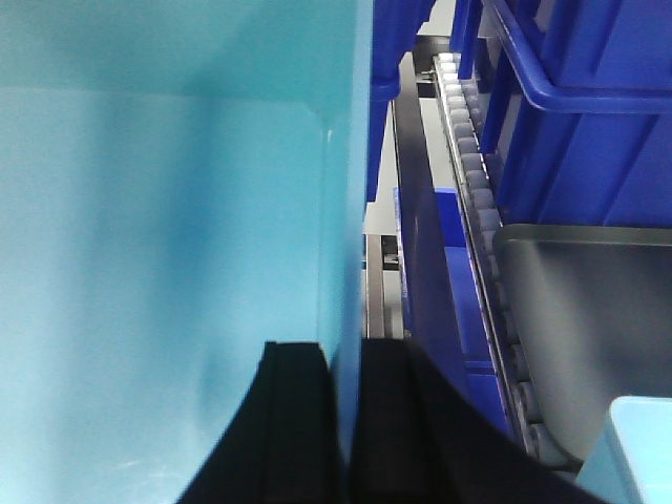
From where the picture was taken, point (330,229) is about 22 cm away.
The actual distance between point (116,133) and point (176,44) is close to 5 cm.
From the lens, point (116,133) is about 21 cm away.
